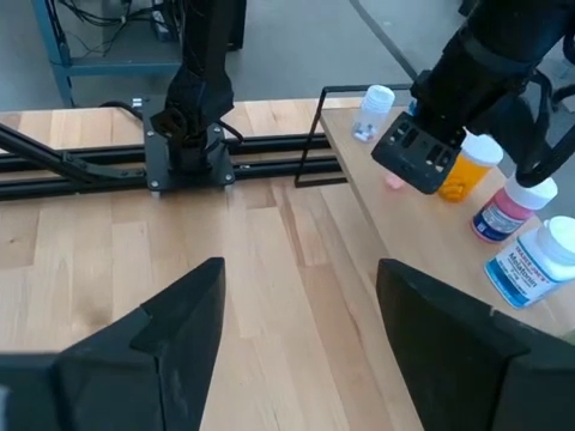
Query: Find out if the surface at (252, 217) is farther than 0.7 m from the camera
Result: no
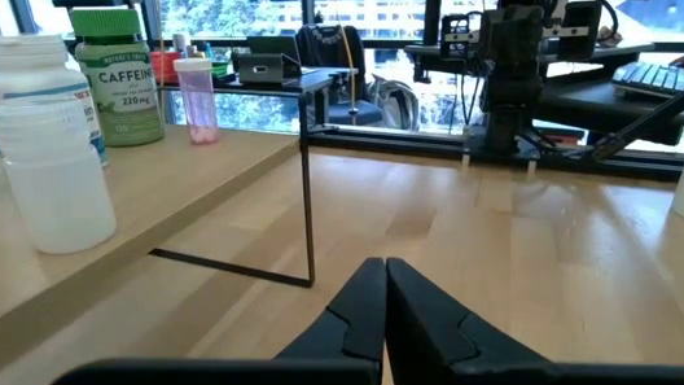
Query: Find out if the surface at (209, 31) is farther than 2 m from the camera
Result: yes
